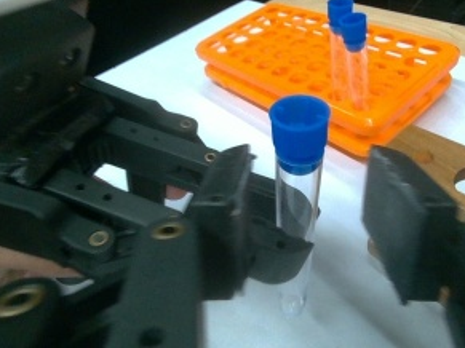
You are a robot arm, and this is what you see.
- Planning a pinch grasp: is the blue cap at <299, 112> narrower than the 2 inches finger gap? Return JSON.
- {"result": true}
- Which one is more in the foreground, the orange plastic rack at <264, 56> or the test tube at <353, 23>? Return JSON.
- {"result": "test tube"}
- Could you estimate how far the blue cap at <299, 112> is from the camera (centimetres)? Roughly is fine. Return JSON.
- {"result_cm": 10}
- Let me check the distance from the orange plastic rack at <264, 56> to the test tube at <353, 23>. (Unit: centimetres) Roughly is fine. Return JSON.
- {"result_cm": 14}
